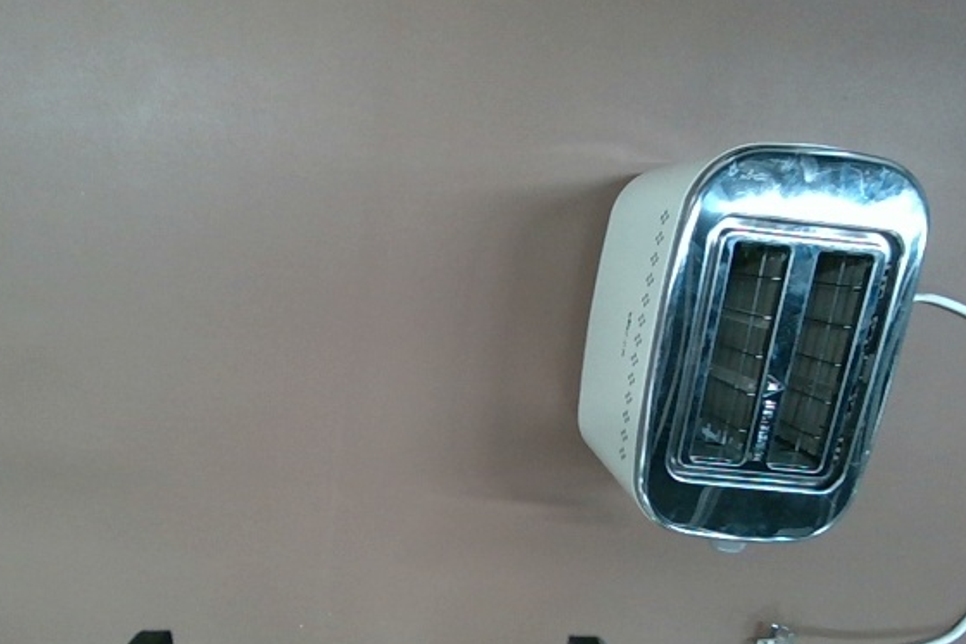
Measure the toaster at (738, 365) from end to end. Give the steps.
Physical span ≈ 24.4 cm
Edges: (703, 536), (785, 146)
Apparent span = sqrt((785 - 703)^2 + (536 - 146)^2) = 399 px
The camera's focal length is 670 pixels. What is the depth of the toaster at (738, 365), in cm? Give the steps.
Depth = focal length * physical span / apparent span = 670 * 24.4 / 399 = 41.0 cm
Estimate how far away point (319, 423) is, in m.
0.601
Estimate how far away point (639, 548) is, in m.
0.638
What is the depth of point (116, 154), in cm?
54.1
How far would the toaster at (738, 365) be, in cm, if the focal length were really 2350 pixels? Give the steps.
Depth = focal length * physical span / apparent span = 2350 * 24.4 / 399 = 143.7 cm
